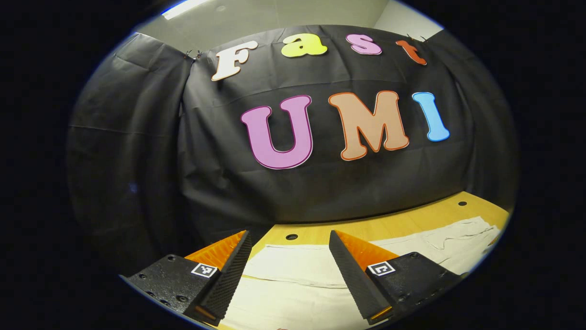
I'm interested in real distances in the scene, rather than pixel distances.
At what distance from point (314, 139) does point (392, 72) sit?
1.836 feet

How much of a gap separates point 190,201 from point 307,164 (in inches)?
24.85

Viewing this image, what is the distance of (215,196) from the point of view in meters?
0.67

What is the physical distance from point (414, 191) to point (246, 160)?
2.513 feet

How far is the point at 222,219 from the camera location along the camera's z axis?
2.235 ft

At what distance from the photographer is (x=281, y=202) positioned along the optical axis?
0.65m

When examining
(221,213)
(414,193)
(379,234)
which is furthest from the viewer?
(221,213)

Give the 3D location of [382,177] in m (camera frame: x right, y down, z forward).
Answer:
(0.370, 0.059, 0.554)

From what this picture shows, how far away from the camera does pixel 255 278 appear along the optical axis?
318 millimetres

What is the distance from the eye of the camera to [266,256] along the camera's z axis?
450 mm

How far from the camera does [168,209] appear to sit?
548 millimetres

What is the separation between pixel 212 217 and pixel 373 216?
79.0cm

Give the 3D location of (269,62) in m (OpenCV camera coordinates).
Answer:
(-0.106, -0.544, 0.566)

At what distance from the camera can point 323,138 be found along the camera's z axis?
569 millimetres

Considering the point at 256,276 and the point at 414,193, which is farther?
the point at 414,193

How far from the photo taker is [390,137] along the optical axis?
1.726 ft

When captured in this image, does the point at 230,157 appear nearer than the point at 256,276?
No

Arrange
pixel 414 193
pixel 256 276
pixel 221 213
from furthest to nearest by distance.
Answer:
1. pixel 221 213
2. pixel 414 193
3. pixel 256 276

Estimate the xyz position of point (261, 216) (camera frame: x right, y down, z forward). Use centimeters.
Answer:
(-15.6, 28.9, 70.7)

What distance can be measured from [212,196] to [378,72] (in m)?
1.05

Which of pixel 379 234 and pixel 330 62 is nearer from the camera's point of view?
pixel 379 234

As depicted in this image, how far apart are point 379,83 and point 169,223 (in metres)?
1.24

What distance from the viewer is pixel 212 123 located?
0.62 m
